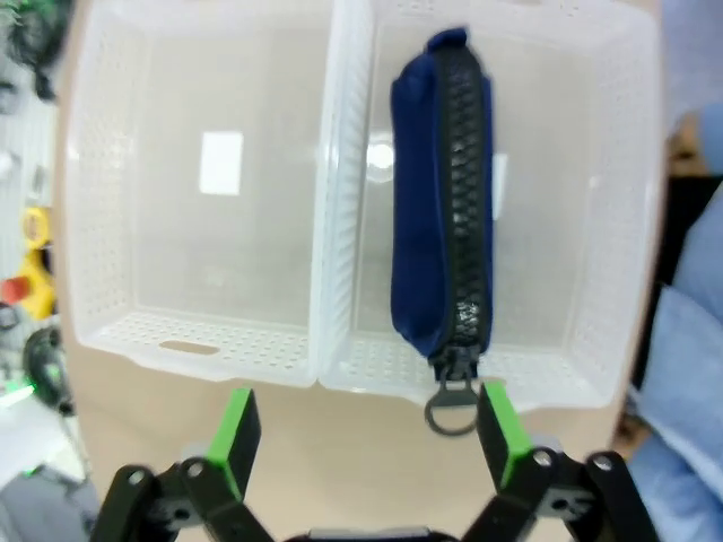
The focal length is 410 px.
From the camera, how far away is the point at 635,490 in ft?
0.257

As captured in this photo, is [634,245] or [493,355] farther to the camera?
[493,355]

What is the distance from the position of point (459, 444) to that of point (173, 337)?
0.870 ft

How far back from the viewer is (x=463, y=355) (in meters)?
0.235

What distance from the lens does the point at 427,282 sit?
258 mm

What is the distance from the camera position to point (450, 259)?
21.8 centimetres

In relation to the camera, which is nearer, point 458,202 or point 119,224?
point 458,202

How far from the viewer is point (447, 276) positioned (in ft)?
0.731

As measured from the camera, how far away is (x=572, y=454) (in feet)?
1.105

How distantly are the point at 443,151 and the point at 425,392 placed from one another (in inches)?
5.91

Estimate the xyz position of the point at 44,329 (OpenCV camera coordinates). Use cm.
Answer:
(-51.3, 8.2, 52.1)

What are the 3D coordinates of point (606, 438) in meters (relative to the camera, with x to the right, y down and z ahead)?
(0.238, 0.156, 0.330)

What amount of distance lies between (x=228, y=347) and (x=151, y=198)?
15.4 cm

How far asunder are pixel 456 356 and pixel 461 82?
15.7 centimetres

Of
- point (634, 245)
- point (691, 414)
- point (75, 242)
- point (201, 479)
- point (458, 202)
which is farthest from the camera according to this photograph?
point (691, 414)

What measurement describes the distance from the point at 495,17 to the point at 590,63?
89 mm

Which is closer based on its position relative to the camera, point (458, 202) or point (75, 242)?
point (458, 202)

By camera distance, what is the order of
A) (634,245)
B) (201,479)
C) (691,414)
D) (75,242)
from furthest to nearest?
(691,414) > (75,242) > (634,245) > (201,479)

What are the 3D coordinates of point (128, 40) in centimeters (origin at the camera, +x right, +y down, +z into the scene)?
(-20.6, -21.1, 27.7)

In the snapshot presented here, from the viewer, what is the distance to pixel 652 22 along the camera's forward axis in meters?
0.191

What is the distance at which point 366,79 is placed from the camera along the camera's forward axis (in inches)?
11.08

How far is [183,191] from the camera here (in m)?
0.326

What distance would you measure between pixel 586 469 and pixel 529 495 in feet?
0.069
